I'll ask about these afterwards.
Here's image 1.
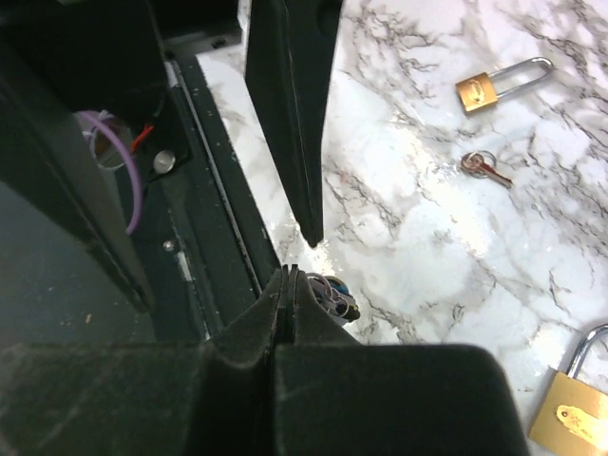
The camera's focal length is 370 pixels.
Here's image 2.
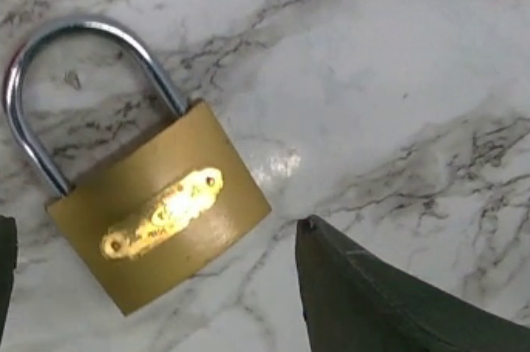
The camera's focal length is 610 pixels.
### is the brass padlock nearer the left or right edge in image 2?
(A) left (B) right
A

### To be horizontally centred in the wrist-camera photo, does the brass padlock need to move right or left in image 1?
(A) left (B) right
A

